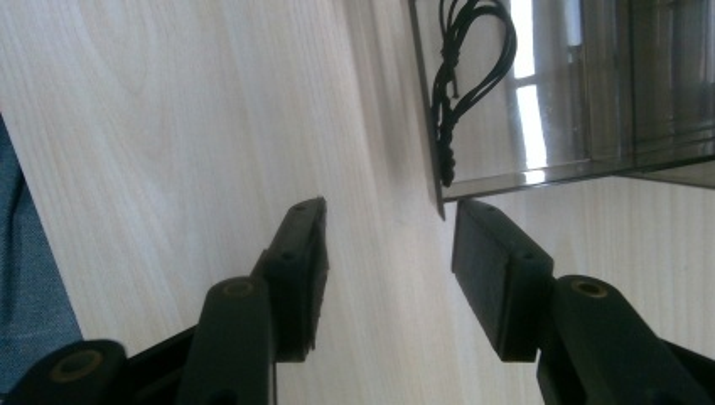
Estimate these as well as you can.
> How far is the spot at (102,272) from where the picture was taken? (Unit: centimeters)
About 18.4 cm.
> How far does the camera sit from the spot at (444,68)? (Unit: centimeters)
About 17.1 cm.
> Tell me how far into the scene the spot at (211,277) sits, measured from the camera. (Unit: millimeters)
About 187 mm.
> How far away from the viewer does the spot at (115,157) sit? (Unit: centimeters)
About 17.3 cm.
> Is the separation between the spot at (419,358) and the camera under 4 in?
No.
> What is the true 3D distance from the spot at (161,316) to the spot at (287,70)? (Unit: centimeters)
About 14.1 cm.
